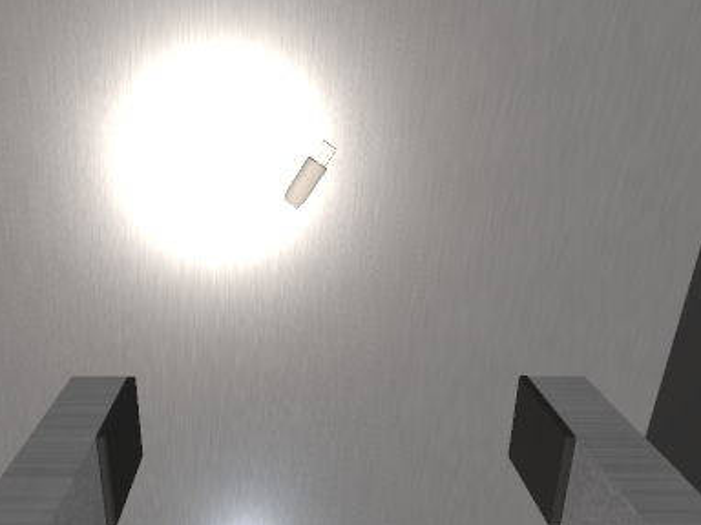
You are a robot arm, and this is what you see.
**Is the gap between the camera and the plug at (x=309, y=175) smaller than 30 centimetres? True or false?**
false

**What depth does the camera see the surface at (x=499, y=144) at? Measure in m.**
around 0.447 metres

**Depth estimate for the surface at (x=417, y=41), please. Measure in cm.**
around 42.3 centimetres

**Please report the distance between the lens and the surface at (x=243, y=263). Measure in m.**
around 0.461 metres

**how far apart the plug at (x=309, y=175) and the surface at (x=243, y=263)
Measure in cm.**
around 8.7 centimetres

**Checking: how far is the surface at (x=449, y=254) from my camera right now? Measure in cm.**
around 46.9 centimetres

